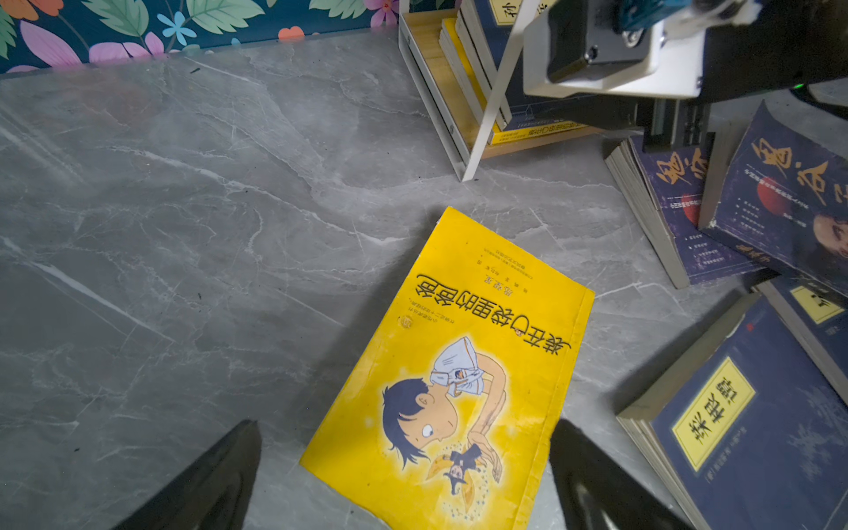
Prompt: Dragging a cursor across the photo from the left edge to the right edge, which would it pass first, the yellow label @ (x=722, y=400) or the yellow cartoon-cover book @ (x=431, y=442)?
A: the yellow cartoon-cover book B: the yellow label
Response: A

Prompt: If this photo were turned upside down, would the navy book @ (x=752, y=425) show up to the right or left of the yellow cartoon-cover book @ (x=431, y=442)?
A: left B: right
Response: A

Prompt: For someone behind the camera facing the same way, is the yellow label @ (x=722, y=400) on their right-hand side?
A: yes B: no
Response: A

